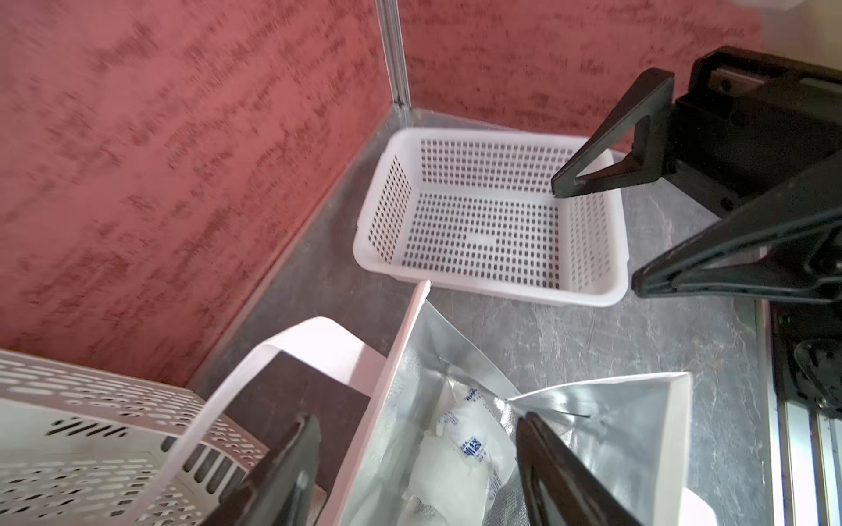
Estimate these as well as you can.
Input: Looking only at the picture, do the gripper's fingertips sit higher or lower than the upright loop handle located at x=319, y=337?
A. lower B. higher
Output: A. lower
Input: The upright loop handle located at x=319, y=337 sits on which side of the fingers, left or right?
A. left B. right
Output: A. left
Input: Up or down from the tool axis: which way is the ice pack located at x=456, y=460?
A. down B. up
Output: A. down
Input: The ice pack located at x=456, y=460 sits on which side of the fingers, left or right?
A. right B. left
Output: A. right
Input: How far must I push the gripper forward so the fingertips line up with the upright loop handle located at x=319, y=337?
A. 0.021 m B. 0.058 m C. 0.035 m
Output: B. 0.058 m
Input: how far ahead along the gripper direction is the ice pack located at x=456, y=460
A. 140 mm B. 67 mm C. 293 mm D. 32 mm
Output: A. 140 mm
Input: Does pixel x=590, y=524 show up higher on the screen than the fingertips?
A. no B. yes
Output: A. no
